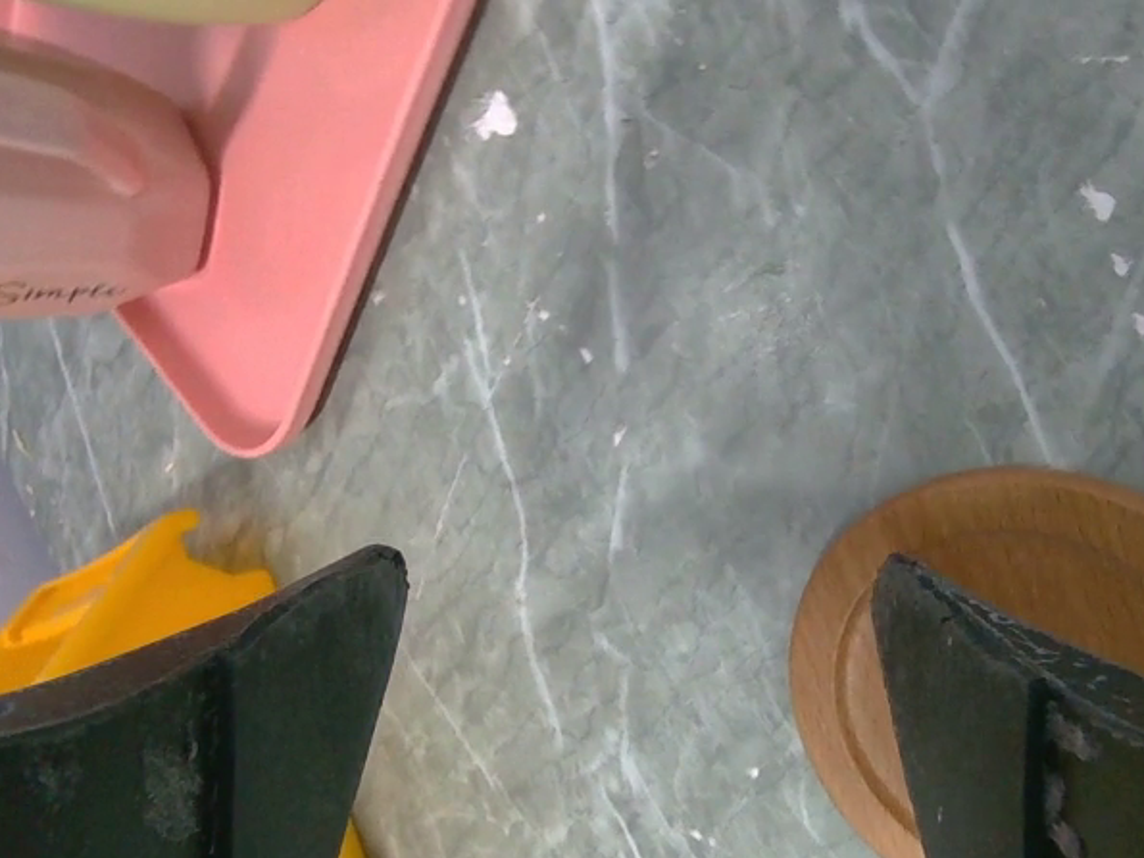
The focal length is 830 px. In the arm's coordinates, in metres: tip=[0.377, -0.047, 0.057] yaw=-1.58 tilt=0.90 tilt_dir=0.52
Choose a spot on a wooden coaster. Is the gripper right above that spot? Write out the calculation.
Wooden coaster: at (1062, 547)
Where the gripper would land: (739, 525)
Error right in the picture ≈ 0.066 m
Error up in the picture ≈ 0.006 m (as if seen from straight overhead; perspective puts the point's pixel below the landing spot)
Picture right, in the arm's axes = (cos(yaw), sin(yaw)) = (cos(-1.58), sin(-1.58)) = (-0.009, -1.000)
Picture up, in the arm's axes = (-sin(yaw), cos(yaw)) = (1.000, -0.009)
Move = error right · picture right + error up · picture up = 0.066 · (-0.009, -1.000) + 0.006 · (1.000, -0.009) = (0.005, -0.066) m
New position = tip + move = (0.377, -0.047) + (0.005, -0.066) = (0.382, -0.113) m
Distance to move = √(0.005² + (-0.066)²) = 0.066 m
Lined up (within 0.02 m)? 0.066 ≥ 0.02, so no
